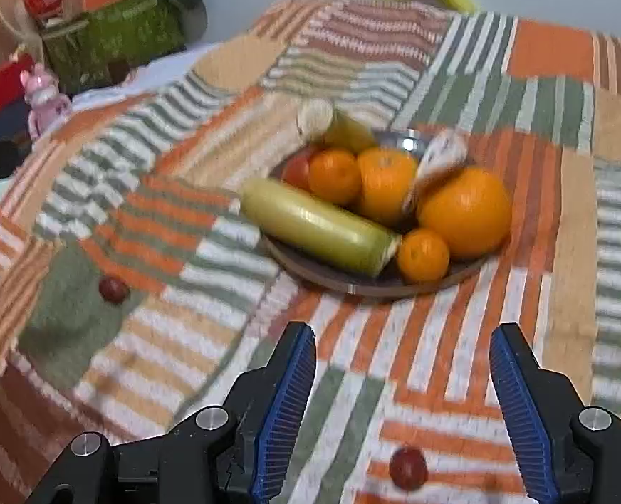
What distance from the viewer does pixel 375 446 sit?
0.22m

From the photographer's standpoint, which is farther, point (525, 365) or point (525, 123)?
point (525, 123)

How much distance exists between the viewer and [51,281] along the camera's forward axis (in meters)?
0.31

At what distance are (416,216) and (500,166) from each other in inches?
4.56

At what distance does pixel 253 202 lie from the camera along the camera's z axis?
303 mm

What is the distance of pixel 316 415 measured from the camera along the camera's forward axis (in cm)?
23.6

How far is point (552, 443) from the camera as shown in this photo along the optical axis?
6.5 centimetres

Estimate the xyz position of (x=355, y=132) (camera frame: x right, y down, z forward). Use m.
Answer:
(0.032, -0.088, 0.319)

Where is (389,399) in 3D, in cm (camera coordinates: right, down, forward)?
(4.3, 8.5, 24.1)

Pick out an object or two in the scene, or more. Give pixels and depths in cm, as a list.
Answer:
- dark plate [335, 280]: 28.7 cm

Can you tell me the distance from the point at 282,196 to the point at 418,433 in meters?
0.18

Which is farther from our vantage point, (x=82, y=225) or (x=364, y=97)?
(x=364, y=97)

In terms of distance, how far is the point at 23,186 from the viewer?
1.436 ft

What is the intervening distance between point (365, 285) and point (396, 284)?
2.0 cm

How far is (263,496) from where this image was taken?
0.226ft

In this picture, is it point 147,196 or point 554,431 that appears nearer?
point 554,431

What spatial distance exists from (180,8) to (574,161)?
165.6 centimetres

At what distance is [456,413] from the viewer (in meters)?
0.23
